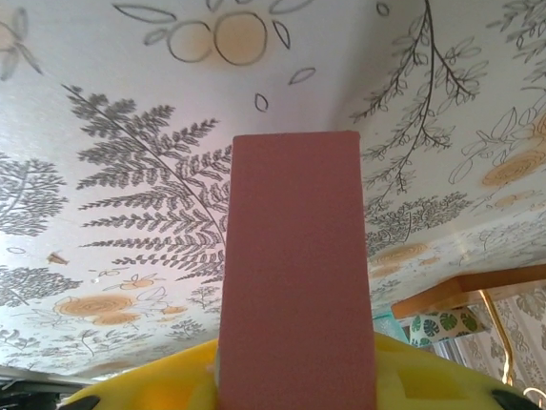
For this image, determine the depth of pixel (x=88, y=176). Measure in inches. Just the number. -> 4.2
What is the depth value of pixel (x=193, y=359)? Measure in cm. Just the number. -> 7.6
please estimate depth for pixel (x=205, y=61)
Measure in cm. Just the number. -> 8.0
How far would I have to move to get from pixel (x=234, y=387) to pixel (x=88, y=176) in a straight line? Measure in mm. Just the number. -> 74
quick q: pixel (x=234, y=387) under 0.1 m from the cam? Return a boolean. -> True
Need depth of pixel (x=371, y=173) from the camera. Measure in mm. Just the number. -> 139
